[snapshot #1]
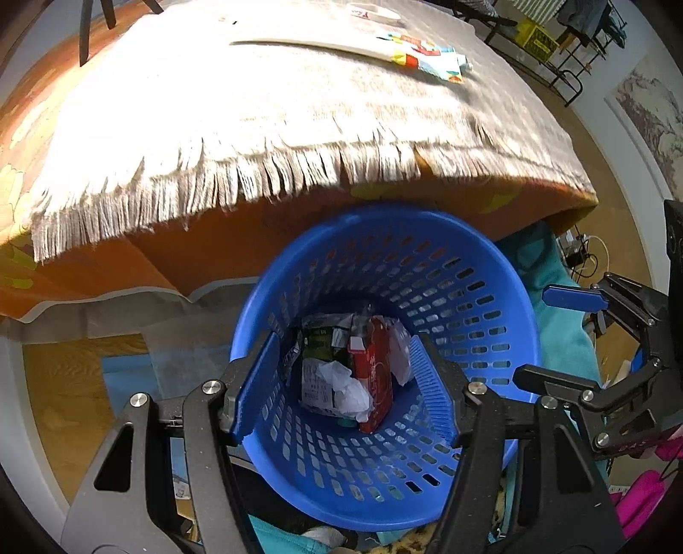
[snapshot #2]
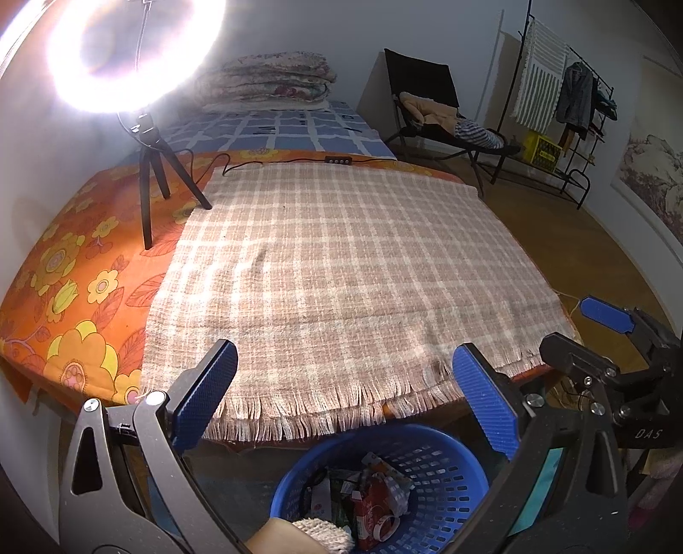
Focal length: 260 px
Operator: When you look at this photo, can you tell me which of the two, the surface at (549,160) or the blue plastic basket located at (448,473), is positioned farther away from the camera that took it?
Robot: the surface at (549,160)
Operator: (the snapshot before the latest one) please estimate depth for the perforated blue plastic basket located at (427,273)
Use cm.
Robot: 27.3 cm
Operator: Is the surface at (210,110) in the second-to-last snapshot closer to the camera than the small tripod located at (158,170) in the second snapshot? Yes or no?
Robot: yes
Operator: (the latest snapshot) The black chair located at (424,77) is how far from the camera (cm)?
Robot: 140.9 cm
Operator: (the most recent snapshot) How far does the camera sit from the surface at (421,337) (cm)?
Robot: 29.1 cm
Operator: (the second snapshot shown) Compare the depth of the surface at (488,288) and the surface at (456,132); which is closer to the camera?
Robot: the surface at (488,288)
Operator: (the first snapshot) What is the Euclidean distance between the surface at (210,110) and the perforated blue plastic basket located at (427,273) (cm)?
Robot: 24.8 cm
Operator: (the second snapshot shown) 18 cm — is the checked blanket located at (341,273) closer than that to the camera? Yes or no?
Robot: no
